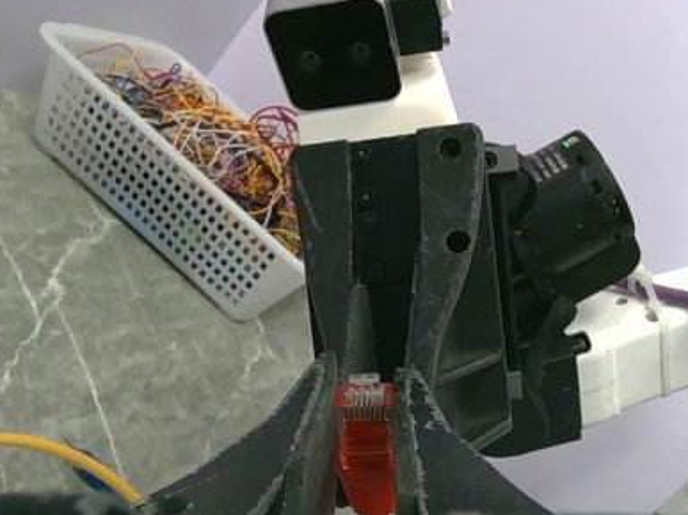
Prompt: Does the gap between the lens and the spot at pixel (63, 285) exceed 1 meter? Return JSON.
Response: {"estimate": false}

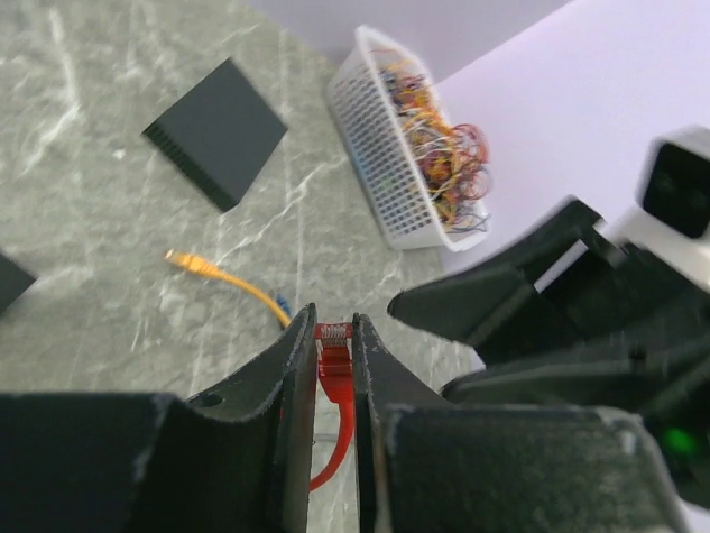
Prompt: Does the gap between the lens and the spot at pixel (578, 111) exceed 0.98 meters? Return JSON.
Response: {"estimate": false}

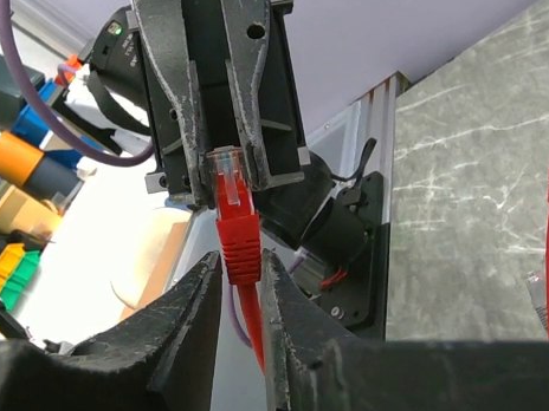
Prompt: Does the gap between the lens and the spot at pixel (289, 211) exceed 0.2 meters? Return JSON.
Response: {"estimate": true}

